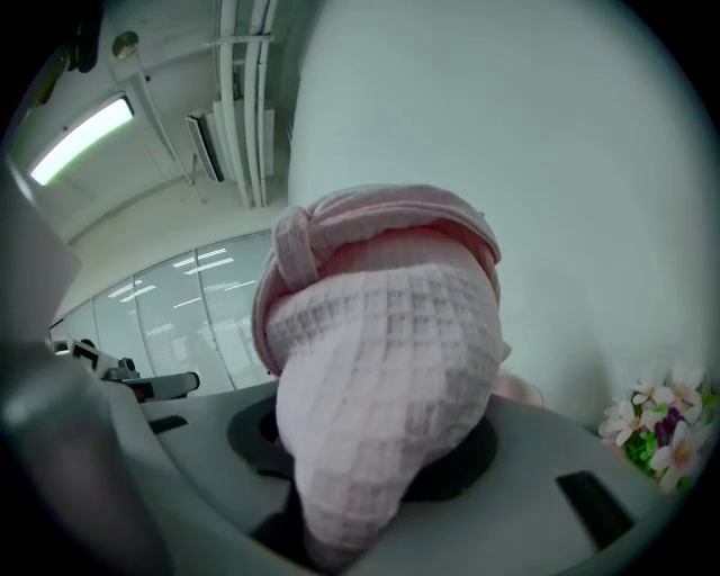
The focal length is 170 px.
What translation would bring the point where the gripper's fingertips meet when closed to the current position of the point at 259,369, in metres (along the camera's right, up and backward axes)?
(-1.261, -0.951, -1.684)

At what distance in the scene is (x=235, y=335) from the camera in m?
1.739

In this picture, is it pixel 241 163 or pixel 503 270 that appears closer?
pixel 503 270

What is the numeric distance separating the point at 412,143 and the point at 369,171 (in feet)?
0.643

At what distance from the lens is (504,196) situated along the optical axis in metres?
0.210

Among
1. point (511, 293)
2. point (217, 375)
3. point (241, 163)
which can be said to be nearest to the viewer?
point (511, 293)

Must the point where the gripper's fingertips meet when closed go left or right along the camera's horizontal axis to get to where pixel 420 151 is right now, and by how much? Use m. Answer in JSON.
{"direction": "right", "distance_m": 0.138}

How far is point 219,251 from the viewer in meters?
1.764

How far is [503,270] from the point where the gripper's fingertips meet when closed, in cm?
31.1

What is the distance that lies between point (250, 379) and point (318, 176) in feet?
7.470

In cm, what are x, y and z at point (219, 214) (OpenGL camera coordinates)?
(-191.1, 99.6, -177.9)

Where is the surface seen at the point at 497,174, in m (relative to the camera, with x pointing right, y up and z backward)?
(0.224, 0.188, -0.204)

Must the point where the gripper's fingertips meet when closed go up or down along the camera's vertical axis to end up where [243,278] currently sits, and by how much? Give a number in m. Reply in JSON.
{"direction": "up", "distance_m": 0.176}

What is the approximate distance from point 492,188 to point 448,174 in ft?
0.315

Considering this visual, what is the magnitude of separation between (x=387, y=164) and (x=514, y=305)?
1.511 ft

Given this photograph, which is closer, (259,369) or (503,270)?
(503,270)

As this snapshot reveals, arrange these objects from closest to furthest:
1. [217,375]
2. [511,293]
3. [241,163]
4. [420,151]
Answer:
[511,293] < [420,151] < [241,163] < [217,375]

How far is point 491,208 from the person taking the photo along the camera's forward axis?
23.8 centimetres

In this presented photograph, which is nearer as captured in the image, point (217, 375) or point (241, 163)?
point (241, 163)

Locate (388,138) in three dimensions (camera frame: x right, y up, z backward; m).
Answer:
(0.072, 0.404, -0.369)

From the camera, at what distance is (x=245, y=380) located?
169.9cm

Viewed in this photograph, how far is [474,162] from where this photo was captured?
22.9cm

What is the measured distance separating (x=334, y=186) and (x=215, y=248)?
202.1 cm

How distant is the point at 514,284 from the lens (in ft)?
0.786

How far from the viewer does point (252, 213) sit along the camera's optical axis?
6.434 feet

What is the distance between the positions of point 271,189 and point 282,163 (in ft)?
1.324

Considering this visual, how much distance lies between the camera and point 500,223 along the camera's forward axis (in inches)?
9.18
